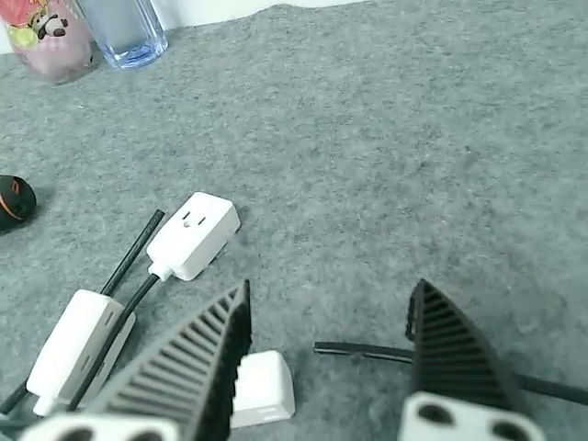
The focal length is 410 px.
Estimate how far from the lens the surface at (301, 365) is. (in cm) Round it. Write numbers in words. nineteen centimetres
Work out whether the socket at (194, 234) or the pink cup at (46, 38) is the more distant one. the pink cup
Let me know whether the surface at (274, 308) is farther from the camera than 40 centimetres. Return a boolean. false
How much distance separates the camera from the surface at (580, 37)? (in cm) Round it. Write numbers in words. thirty centimetres
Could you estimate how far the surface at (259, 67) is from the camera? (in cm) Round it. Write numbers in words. thirty-five centimetres
